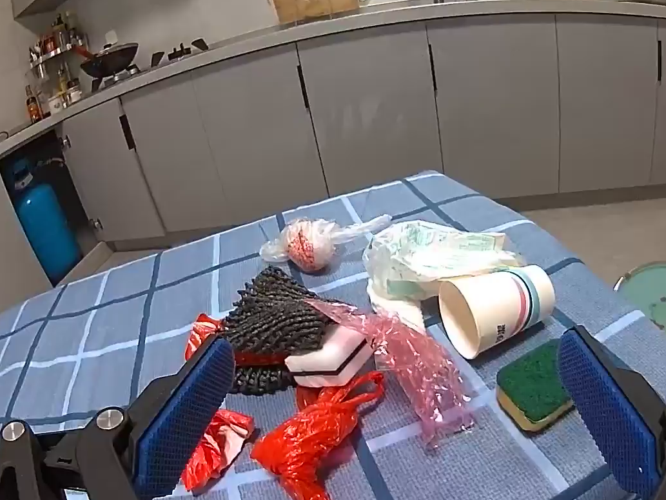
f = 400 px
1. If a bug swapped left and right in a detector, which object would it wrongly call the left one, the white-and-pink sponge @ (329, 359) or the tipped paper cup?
The tipped paper cup
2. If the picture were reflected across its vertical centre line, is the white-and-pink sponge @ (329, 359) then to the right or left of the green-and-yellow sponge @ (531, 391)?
Right
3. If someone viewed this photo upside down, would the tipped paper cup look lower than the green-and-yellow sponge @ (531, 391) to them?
Yes
